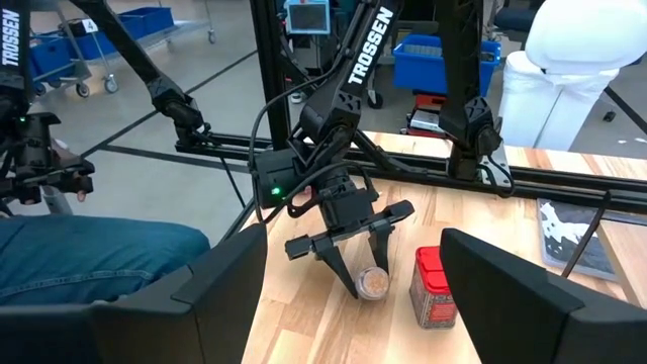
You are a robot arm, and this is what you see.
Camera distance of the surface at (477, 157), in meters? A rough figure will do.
0.58 m
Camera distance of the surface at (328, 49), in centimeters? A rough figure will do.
263 cm
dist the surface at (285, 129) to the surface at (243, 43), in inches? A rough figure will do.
162 in
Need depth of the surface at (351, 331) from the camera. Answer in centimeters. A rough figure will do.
41 cm
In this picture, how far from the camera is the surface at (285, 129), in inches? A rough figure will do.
26 in
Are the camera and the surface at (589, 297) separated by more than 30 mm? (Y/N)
Y
